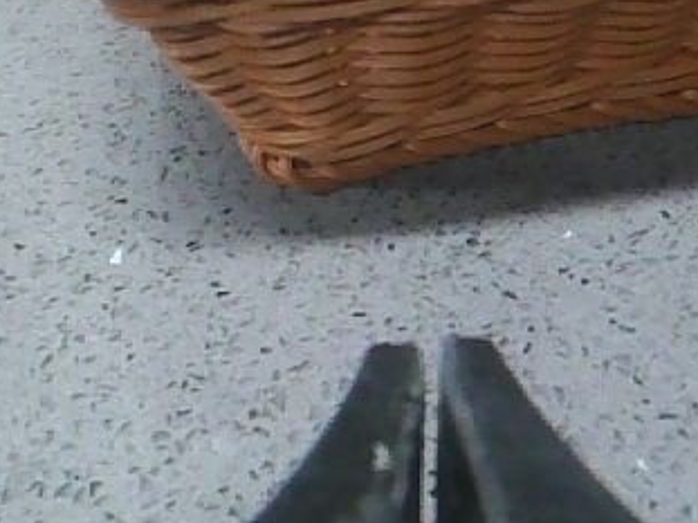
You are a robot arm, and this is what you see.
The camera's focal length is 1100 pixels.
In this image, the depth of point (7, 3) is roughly 310 mm.
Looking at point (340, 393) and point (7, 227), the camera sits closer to point (340, 393).
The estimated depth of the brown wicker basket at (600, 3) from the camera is 187 mm.
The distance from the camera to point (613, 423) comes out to 174 mm.
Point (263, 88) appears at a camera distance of 199 mm.
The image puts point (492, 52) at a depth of 195 mm.
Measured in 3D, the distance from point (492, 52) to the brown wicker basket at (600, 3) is 21 mm.
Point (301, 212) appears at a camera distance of 223 mm.
